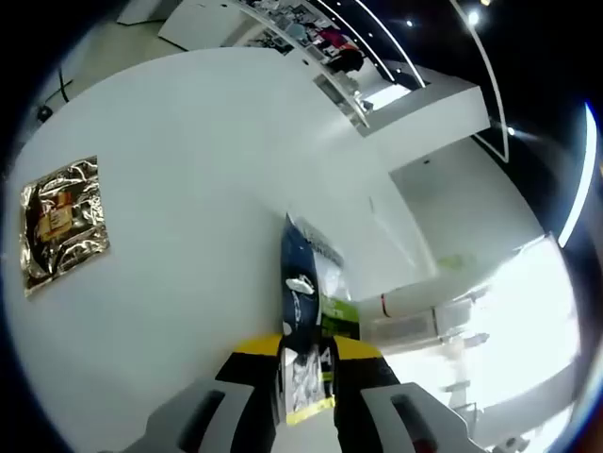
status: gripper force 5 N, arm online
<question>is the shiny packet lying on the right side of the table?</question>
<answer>No, the shiny packet is on the left side of the table in this view.</answer>
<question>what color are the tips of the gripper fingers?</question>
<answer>The finger tips have yellow on them, next to black.</answer>
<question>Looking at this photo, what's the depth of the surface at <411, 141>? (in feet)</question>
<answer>It's roughly 7.1 ft from the lens.</answer>
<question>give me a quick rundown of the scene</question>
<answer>A two-finger gripper is over a white tabletop, with a dark blue and green package at its fingers and a shiny metallic packet off to the left. Behind it are white furniture, a cluttered shelf or counter area, and a dark ceiling with bright strip lights.</answer>
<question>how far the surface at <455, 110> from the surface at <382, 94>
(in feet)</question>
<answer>roughly 11.3 ft</answer>
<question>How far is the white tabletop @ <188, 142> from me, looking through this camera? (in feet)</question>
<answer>It's roughly 0.4 ft from the lens.</answer>
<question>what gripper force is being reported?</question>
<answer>The reported gripper force is 5 N.</answer>
